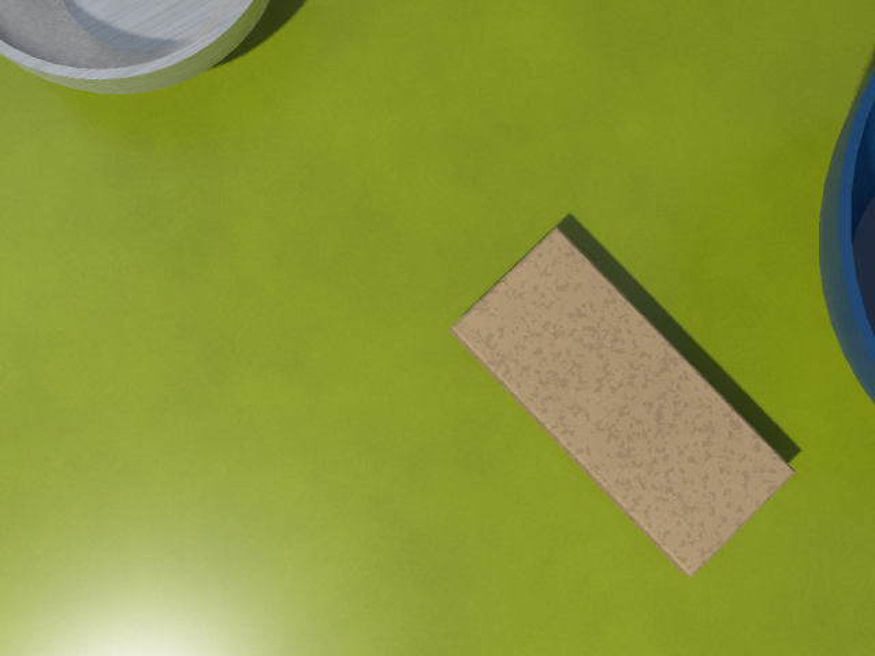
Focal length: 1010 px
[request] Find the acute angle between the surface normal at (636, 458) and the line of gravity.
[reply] 0 degrees
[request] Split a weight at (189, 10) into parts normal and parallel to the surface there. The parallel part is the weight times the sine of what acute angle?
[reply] 0 degrees
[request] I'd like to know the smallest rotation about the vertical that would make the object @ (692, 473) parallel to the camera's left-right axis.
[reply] 46 degrees
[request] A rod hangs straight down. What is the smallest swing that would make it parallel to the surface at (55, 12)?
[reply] 52 degrees
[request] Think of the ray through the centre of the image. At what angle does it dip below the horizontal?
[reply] 84 degrees
